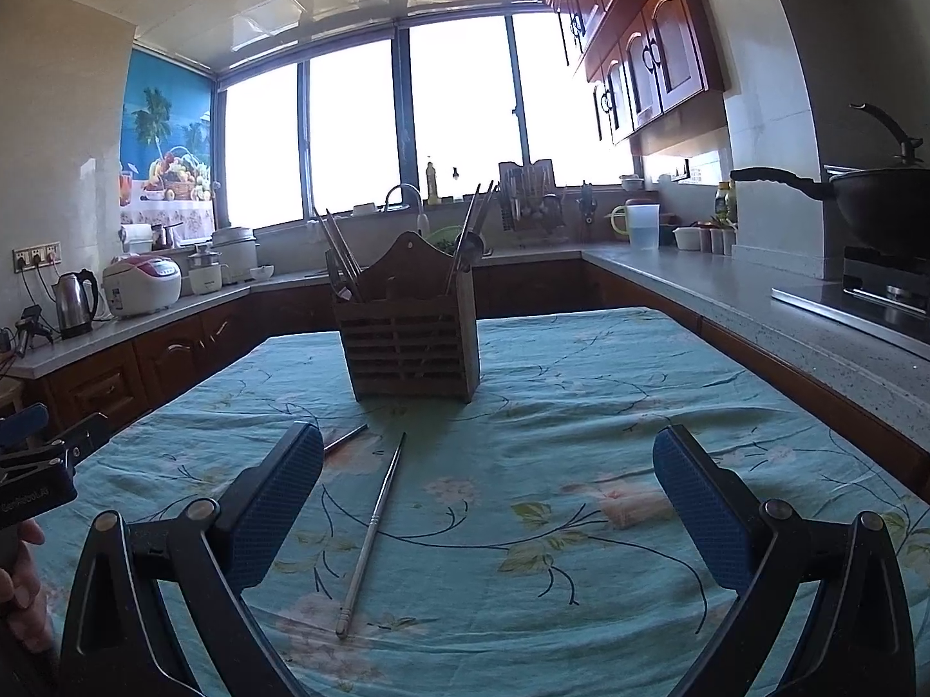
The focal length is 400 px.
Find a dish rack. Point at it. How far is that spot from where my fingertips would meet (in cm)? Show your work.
Where the fingertips would meet: pixel (488, 418), depth ≈ 12.9 cm
Dish rack: pixel (407, 340), depth ≈ 39.2 cm
Forward = object depth − fingertip depth = 39.2 − 12.9 = 26.3 cm
Right of the fingertips ≈ -7.9 cm
Down from the fingertips ≈ -0.5 cm
Straight-line distance = √(forward² + right² + down²) = √(26.3² + (-7.9)² + (-0.5)²) = 27.5 cm
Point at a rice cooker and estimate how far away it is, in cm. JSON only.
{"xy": [153, 282], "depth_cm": 96.6}
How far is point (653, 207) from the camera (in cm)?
119.1
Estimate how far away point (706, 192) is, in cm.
129.3
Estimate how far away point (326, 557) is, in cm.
18.6
